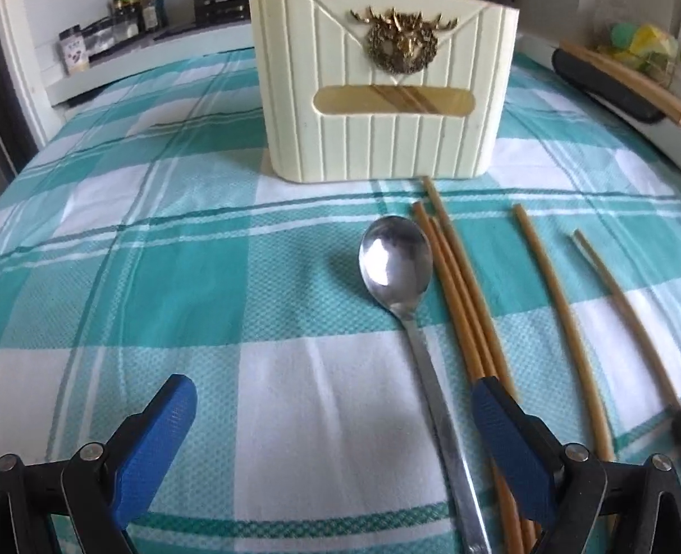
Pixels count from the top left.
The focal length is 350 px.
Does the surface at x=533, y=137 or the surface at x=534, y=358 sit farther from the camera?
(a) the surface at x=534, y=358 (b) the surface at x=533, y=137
(b) the surface at x=533, y=137
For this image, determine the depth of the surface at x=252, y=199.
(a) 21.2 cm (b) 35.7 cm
(a) 21.2 cm
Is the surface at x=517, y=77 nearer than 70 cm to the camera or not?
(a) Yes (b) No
(a) Yes
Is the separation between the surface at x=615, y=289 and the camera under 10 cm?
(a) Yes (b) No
(b) No
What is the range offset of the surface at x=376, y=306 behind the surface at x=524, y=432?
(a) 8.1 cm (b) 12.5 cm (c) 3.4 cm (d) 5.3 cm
(a) 8.1 cm
